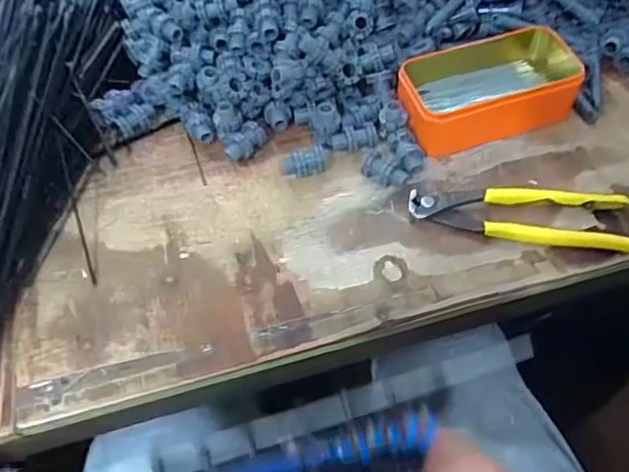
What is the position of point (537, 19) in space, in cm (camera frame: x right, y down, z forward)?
(21.0, -20.4, 53.6)

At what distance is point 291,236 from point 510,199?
6.88 inches

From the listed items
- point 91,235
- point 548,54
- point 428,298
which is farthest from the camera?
point 548,54

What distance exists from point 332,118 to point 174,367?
23.8 centimetres

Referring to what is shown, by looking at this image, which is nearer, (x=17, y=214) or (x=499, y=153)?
(x=17, y=214)

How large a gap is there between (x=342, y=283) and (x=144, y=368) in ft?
0.504

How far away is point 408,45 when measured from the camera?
0.515m

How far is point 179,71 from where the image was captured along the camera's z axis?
1.642 ft

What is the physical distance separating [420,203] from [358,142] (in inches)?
3.10

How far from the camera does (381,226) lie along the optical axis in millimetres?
452

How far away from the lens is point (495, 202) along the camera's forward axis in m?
0.449

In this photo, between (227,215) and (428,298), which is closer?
(428,298)

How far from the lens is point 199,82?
50.4cm

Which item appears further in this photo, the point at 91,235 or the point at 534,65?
the point at 534,65

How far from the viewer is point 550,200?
0.447 m

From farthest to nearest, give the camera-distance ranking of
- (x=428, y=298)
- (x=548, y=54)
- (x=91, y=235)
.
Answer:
(x=548, y=54) > (x=91, y=235) > (x=428, y=298)

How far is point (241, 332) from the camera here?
0.406 m

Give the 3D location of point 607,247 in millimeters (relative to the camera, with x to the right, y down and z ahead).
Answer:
(217, 8, 421)

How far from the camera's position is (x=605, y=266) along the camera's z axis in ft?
1.395

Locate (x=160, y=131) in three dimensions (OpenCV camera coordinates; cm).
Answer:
(-14.1, -9.5, 52.1)

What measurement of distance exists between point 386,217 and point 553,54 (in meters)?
0.217

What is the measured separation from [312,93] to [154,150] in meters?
0.149

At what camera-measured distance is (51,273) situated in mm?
441
